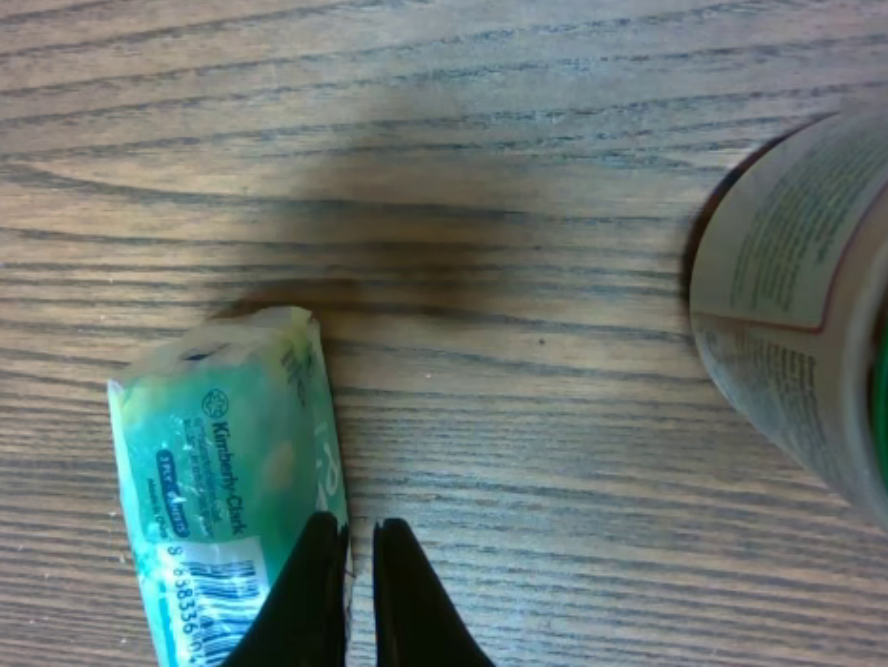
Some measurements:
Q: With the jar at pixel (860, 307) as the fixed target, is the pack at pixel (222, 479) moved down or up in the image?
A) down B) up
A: B) up
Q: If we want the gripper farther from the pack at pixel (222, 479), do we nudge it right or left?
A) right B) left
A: A) right
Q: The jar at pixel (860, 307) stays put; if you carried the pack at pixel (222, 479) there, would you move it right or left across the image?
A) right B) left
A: A) right
